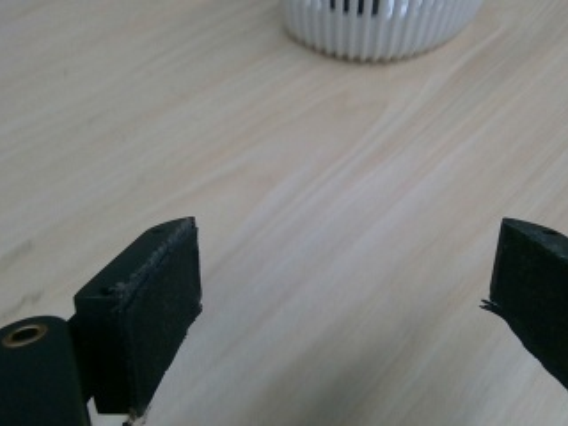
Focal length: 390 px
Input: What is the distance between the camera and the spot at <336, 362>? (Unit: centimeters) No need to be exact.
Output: 14
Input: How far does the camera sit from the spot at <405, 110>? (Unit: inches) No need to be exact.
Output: 8
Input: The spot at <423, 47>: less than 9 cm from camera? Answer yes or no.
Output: no
